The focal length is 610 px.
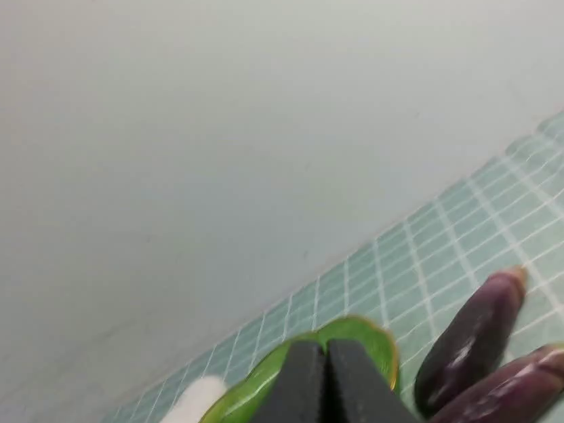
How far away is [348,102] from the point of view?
0.741 metres

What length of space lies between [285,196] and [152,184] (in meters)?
0.174

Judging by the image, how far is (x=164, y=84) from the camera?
2.481 feet

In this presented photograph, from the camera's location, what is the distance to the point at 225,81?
74.7 centimetres

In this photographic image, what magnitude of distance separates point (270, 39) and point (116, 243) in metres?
0.352

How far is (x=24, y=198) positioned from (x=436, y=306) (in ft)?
1.876

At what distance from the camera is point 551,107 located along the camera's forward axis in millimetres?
714

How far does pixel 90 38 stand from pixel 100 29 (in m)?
0.017

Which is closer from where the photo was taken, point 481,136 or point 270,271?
point 481,136

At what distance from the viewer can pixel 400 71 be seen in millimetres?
720

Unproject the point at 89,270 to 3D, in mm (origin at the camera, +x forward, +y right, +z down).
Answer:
(880, -271, 83)

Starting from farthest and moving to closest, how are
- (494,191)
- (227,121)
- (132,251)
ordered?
(132,251) > (227,121) > (494,191)

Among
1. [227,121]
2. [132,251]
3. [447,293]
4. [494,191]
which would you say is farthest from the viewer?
[132,251]

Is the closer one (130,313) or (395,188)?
(395,188)

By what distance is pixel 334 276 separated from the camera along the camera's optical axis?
798 millimetres

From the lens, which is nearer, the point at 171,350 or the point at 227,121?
the point at 227,121

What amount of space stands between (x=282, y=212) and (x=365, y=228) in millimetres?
110

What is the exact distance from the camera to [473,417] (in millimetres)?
349

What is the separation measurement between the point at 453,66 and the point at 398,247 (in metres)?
0.220

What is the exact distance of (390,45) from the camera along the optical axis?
27.99 inches

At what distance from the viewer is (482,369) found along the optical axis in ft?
1.302

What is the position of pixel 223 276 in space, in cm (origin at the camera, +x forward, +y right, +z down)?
(85.8, -8.2, 9.0)

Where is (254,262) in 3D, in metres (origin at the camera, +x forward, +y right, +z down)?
(0.842, -0.038, 0.070)
